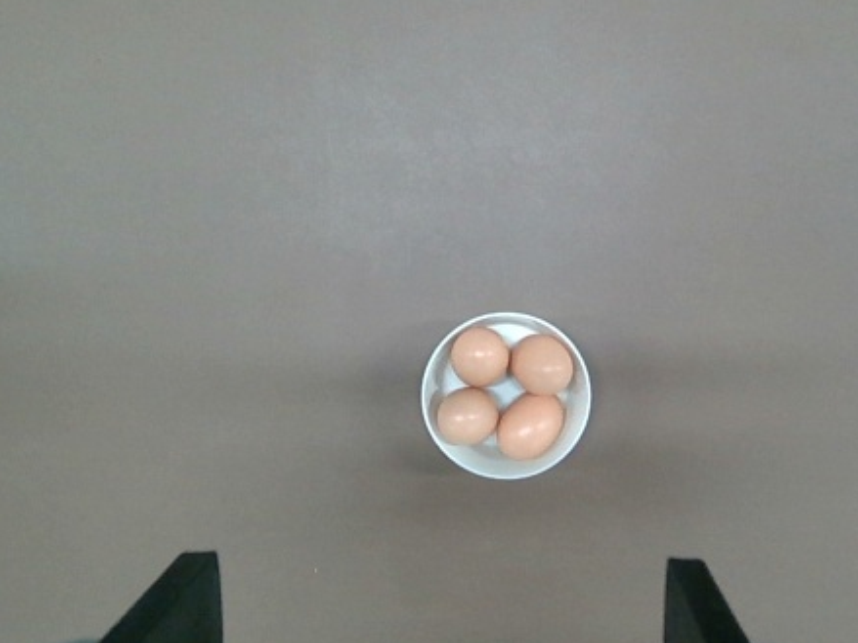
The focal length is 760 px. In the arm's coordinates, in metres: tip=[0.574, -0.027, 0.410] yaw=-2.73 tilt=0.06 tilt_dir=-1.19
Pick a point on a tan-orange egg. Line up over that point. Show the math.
Tan-orange egg: pixel (479, 352)
Going straight down, the gripper lands at: (478, 357)
Gap right in the image ≈ 0.000 m
Gap up in the image ≈ 0.003 m
Image right, in the arm's axes = (cos(yaw), sin(yaw)) = (cos(-2.73), sin(-2.73)) = (-0.916, -0.400)
Image up, in the arm's axes = (-sin(yaw), cos(yaw)) = (0.400, -0.916)
Move = gap right × image right + gap up × image up = 0.000 × (-0.916, -0.400) + 0.003 × (0.400, -0.916) = (0.001, -0.003) m
Target = tip + move = (0.574, -0.027) + (0.001, -0.003) = (0.575, -0.030) m
Length of the move = √(0.001² + (-0.003)²) = 0.003 m
Lined up before the move (within 0.02 m)? 0.003 < 0.02, so yes
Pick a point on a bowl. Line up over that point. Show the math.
Bowl: pixel (483, 460)
Going straight down, the gripper lands at: (478, 357)
Gap right in the image ≈ 0.001 m
Gap up in the image ≈ -0.077 m
Image right, in the arm's axes = (cos(yaw), sin(yaw)) = (cos(-2.73), sin(-2.73)) = (-0.916, -0.400)
Image up, in the arm's axes = (-sin(yaw), cos(yaw)) = (0.400, -0.916)
Move = gap right × image right + gap up × image up = 0.001 × (-0.916, -0.400) + (-0.077) × (0.400, -0.916) = (-0.032, 0.070) m
Target = tip + move = (0.574, -0.027) + (-0.032, 0.070) = (0.542, 0.043) m
Length of the move = √((-0.032)² + 0.070²) = 0.077 m
Lined up before the move (within 0.02 m)? 0.077 ≥ 0.02, so no
